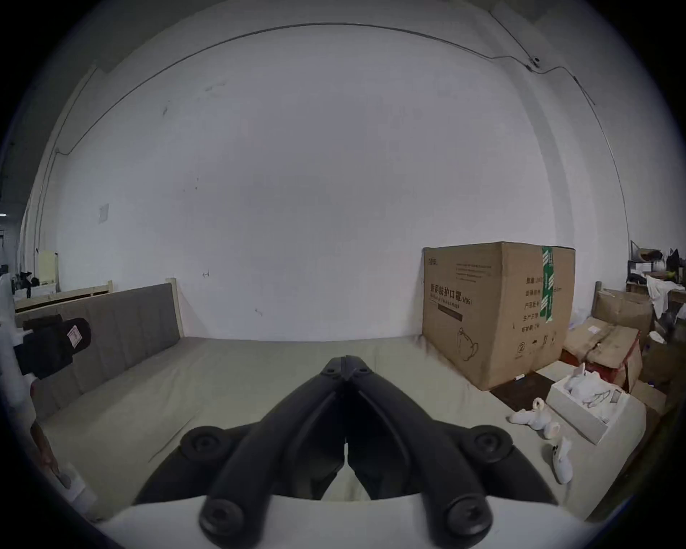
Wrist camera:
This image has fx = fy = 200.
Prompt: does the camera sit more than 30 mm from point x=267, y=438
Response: Yes.

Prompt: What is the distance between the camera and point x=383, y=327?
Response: 1107 mm.

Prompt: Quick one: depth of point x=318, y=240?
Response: 1055 mm.

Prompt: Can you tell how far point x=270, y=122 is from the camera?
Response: 972 mm.

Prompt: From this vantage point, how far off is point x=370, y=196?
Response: 1043 mm.

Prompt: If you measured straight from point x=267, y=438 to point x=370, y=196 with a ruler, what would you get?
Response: 1113 mm.

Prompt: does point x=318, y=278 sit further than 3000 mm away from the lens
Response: No.

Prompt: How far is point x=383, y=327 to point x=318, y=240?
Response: 593 mm.

